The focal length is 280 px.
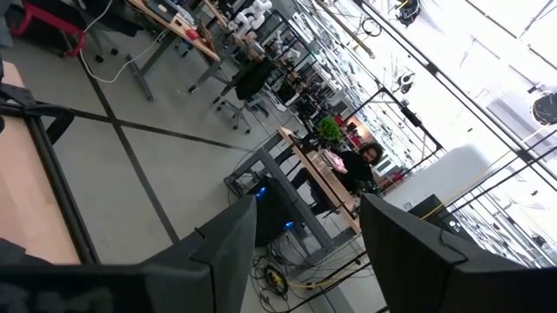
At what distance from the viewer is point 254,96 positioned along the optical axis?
4198mm

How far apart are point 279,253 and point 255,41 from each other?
2.745 metres

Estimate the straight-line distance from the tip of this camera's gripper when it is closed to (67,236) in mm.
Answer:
573

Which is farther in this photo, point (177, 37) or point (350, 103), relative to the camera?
point (350, 103)

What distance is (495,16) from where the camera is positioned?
9.642 feet

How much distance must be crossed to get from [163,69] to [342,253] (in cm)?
312.3

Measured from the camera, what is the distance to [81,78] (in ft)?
7.324

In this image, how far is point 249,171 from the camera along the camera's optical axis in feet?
9.807

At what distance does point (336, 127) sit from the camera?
2.683 m

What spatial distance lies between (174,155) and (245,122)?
2.347 meters

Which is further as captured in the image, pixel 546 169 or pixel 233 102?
pixel 233 102

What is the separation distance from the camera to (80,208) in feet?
4.907

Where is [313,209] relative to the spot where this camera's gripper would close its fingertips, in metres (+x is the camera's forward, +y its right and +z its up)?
(2.615, 0.322, -0.482)

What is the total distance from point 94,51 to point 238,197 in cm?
197.0

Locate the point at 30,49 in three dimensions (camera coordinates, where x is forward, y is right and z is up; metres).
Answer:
(1.998, -1.792, 0.789)

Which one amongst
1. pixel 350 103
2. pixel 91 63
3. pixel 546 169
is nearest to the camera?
pixel 91 63

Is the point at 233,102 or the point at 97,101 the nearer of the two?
the point at 97,101

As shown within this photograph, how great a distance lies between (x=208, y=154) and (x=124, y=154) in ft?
3.475

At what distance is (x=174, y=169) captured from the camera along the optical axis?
2392 millimetres

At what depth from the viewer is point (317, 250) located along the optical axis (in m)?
2.699

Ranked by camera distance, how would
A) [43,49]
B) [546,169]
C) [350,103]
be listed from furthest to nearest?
1. [350,103]
2. [546,169]
3. [43,49]

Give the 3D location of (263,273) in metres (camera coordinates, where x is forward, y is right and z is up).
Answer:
(2.333, -0.136, -0.960)

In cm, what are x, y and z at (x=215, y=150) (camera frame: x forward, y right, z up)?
(322.7, -73.7, 8.8)

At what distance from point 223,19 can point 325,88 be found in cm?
171.7

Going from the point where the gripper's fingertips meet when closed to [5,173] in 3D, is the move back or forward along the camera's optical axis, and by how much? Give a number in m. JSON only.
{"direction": "forward", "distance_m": 0.385}

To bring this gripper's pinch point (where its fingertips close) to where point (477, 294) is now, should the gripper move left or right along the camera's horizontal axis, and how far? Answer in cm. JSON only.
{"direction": "right", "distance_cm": 2.5}

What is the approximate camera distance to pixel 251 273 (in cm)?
222.6
